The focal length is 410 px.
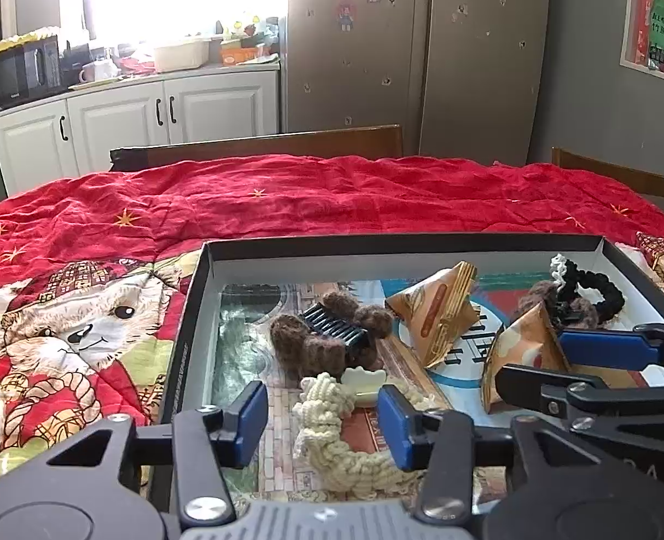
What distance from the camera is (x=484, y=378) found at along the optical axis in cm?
19.9

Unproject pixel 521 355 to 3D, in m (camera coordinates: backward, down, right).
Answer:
(-0.182, 0.041, 0.094)

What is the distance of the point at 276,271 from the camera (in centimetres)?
26.5

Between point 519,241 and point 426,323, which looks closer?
point 426,323

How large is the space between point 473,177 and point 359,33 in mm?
892

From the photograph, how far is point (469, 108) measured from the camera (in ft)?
4.184

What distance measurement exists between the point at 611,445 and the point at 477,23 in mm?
1402

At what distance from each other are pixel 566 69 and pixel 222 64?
135.8 cm

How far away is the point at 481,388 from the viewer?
0.653 feet

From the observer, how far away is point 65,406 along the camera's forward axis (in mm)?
179

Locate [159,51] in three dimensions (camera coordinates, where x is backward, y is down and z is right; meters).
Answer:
(-1.395, -0.911, -0.700)

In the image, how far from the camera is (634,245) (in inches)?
14.13

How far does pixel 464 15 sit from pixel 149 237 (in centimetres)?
126.0

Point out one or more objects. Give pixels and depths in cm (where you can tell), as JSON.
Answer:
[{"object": "red quilt", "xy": [331, 202], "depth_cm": 37.7}, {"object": "cream rope hair tie", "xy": [331, 437]}, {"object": "box", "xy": [191, 329], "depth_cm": 20.1}]

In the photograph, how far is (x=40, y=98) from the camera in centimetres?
129.7

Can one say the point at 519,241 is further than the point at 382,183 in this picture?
No

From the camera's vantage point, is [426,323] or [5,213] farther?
[5,213]

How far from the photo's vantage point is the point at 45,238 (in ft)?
1.084
